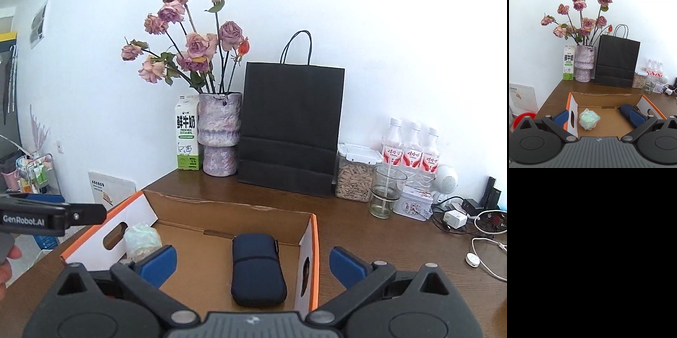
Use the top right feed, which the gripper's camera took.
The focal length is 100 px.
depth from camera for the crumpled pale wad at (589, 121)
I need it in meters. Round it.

0.27 m

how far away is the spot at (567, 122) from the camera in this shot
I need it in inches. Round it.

9 in

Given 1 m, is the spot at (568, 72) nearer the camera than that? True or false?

True

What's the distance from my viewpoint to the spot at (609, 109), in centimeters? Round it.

40 cm

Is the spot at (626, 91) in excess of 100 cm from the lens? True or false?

False

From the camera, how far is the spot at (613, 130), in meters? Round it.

0.30 m

